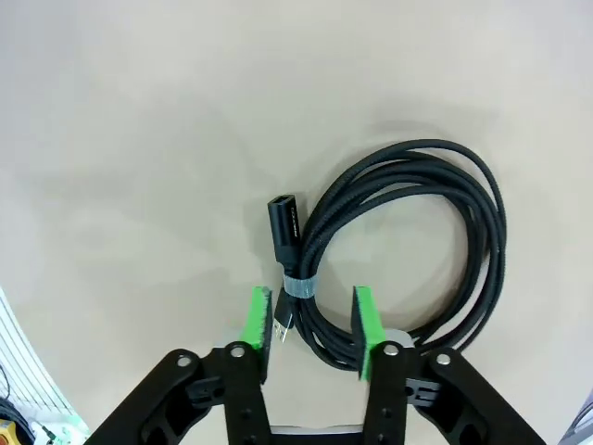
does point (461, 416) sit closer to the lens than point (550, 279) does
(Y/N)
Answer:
Y.
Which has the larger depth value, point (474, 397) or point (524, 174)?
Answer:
Point (524, 174).
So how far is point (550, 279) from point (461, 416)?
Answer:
About 7.1in.
